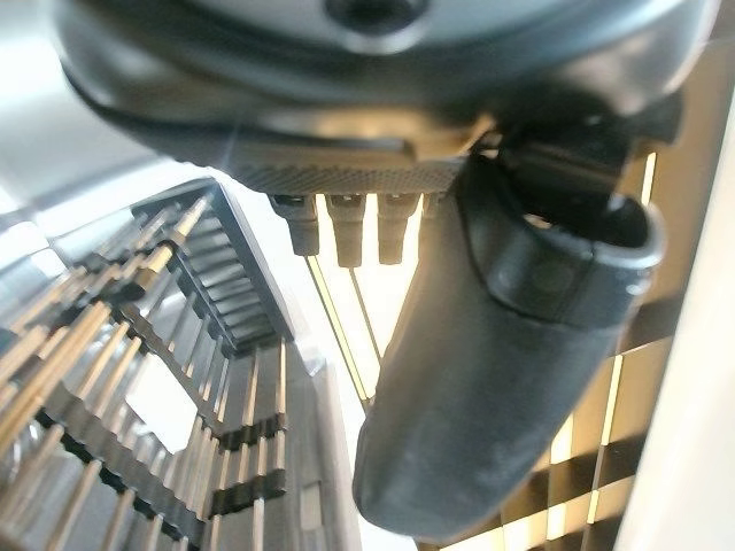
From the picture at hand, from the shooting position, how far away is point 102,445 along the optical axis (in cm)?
19.9

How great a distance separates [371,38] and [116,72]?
35 millimetres

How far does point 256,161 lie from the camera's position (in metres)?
0.07

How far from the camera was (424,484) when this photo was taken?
0.07 m

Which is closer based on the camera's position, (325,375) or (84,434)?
(84,434)

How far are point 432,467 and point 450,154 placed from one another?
2.35 inches

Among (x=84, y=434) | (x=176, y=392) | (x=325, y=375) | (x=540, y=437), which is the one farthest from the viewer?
(x=325, y=375)

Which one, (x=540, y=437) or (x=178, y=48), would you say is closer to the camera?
(x=178, y=48)

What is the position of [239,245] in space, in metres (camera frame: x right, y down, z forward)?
(-0.171, -0.053, 0.419)

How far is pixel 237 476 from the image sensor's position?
0.955 feet

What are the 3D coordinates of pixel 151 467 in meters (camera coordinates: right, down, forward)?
(-0.152, 0.117, 0.231)

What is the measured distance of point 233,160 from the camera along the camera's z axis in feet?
0.22

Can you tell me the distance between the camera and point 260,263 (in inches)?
17.32

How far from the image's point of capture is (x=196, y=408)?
309mm

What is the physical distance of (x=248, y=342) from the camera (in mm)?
449

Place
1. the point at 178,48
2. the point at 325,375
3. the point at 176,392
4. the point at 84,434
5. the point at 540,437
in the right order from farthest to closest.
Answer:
the point at 325,375 > the point at 176,392 > the point at 84,434 > the point at 540,437 > the point at 178,48

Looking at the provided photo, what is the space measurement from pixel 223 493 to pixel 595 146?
0.33 meters

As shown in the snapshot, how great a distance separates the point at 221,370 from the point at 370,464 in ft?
1.22

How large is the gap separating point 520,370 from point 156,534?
0.889 ft

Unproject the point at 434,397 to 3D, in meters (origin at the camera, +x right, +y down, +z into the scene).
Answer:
(0.010, 0.020, 0.064)

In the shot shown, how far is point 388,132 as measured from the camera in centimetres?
5.5

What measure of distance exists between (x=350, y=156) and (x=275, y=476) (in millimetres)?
289

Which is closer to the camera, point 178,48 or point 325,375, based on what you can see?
point 178,48
